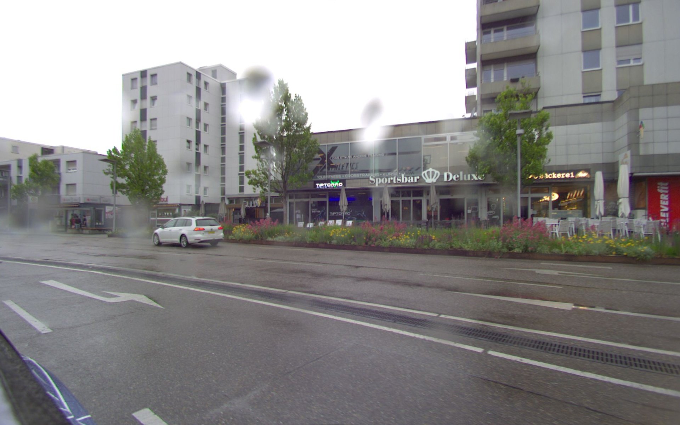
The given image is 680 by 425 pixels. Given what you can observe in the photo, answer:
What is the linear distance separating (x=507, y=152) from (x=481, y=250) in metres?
10.2

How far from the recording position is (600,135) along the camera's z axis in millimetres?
21177

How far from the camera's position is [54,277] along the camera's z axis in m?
8.75

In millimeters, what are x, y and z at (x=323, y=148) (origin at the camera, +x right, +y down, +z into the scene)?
(-887, -4934, 28767)

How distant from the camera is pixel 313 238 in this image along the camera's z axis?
53.9 ft

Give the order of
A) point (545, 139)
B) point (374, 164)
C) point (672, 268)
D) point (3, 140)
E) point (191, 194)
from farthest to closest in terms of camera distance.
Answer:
point (3, 140) → point (191, 194) → point (374, 164) → point (545, 139) → point (672, 268)

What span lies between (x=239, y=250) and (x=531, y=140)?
55.9ft

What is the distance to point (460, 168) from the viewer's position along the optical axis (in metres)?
24.8

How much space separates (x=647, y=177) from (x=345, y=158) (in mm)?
18621

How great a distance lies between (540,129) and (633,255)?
13.2 m

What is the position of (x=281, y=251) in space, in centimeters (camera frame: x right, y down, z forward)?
(-219, 159, 1455)

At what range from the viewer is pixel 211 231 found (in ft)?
52.6

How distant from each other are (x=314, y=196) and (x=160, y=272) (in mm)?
23259

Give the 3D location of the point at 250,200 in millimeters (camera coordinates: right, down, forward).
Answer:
(-10344, -1332, 43272)

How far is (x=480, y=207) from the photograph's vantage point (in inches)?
965

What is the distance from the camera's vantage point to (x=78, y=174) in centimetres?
4233

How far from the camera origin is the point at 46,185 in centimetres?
3860

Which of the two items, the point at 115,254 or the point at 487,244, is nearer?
the point at 487,244

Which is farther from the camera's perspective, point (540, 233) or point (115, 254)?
point (115, 254)

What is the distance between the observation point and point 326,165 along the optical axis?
28605 millimetres

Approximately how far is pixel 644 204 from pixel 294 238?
19.5 metres

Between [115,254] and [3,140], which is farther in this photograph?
[3,140]

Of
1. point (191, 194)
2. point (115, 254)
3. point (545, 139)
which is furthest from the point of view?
point (191, 194)
